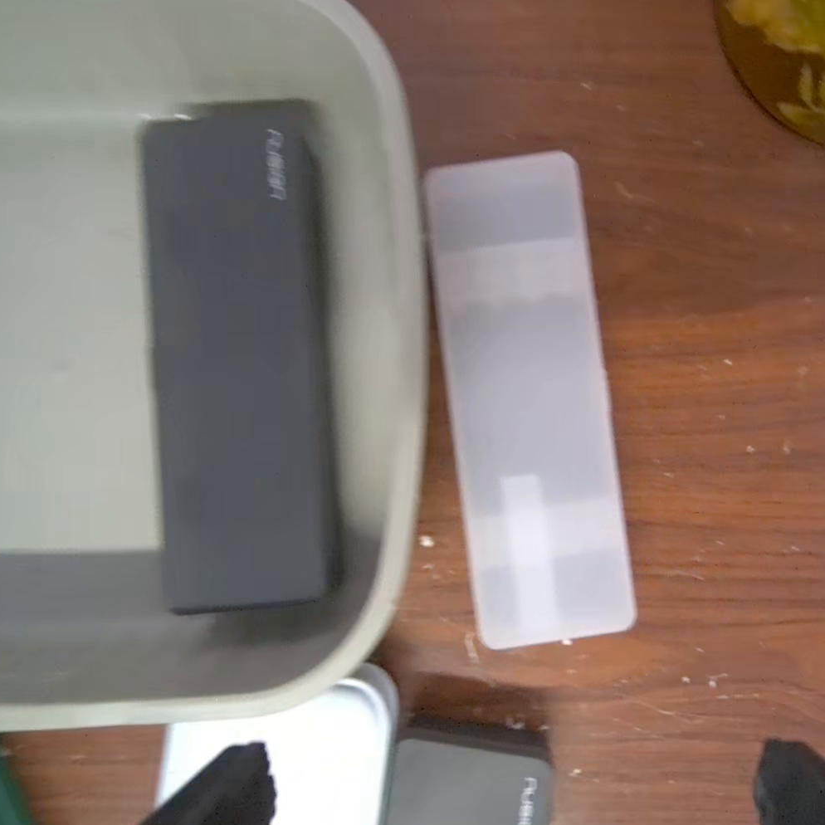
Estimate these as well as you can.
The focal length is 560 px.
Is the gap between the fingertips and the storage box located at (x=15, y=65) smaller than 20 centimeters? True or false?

False

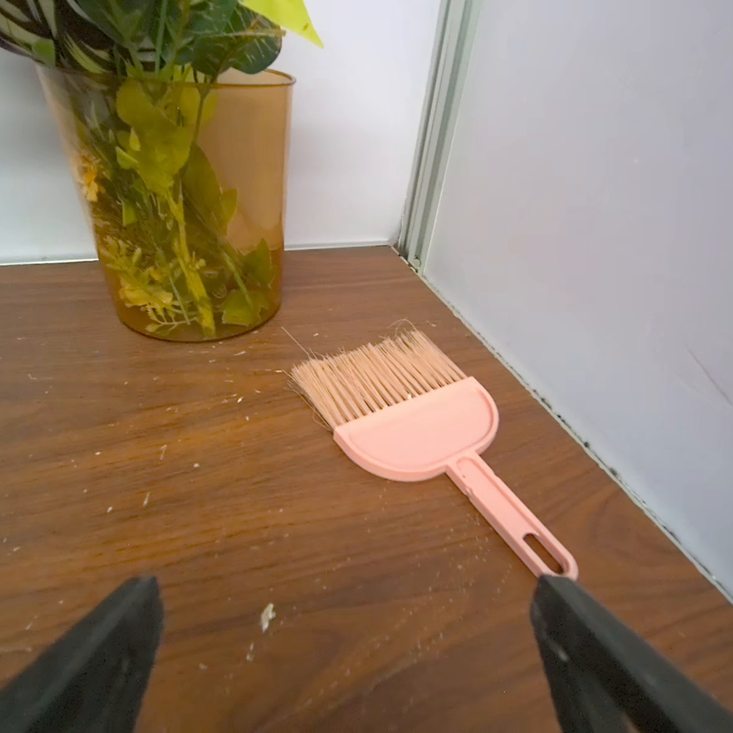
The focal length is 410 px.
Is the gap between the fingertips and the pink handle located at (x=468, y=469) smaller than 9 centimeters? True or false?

False

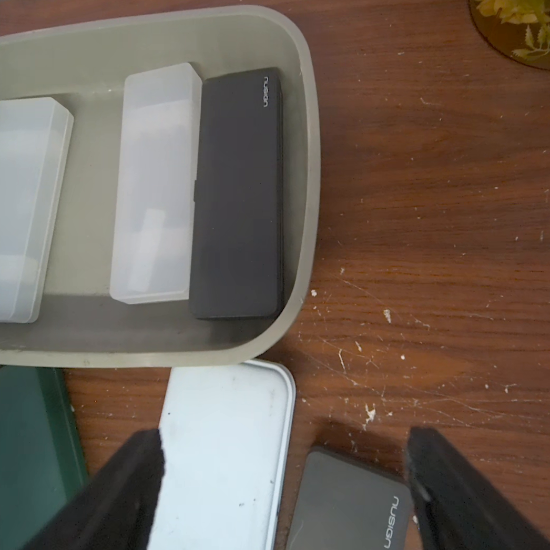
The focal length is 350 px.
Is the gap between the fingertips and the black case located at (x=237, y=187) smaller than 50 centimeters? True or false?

True

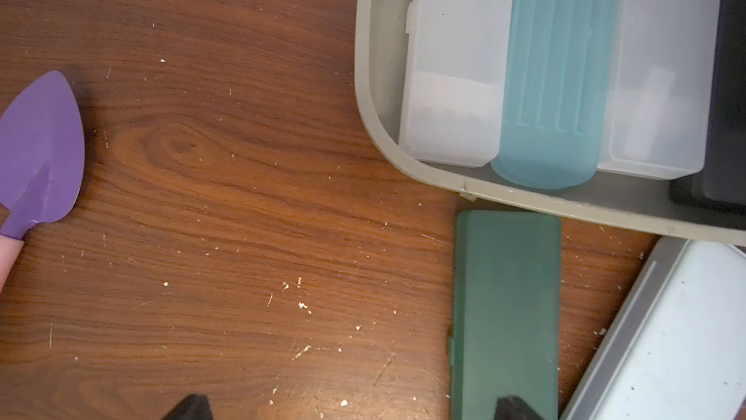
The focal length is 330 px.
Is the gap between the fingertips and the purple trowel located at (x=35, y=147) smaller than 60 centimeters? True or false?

True

